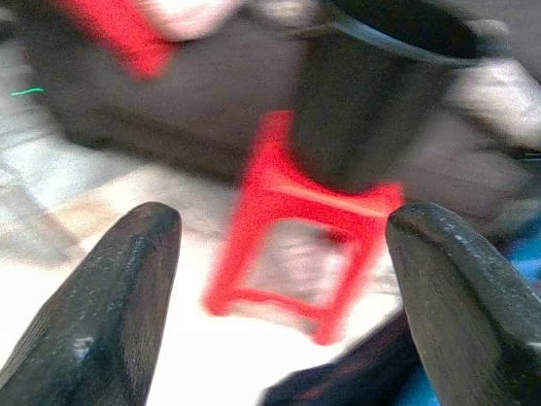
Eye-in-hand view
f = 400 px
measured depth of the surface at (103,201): 39.4 inches
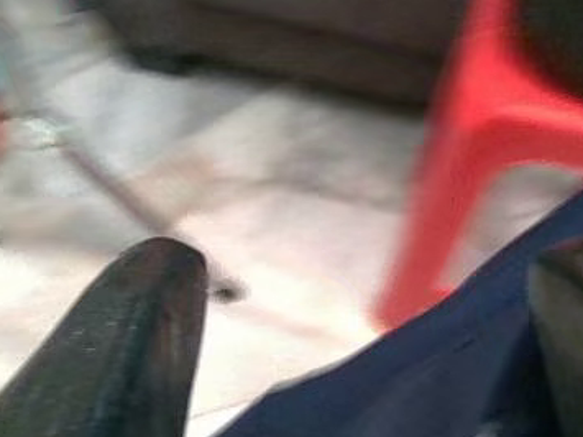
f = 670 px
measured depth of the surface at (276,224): 39.4 inches
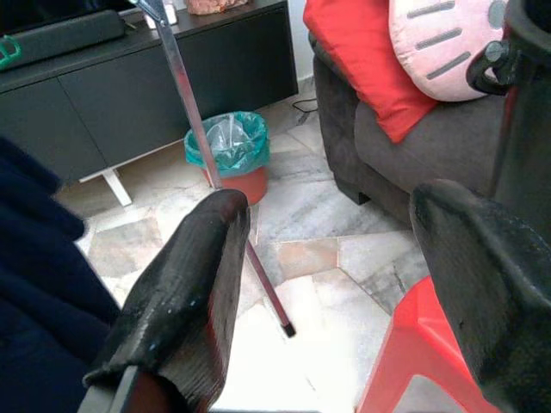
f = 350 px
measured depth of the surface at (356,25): 27.2 inches
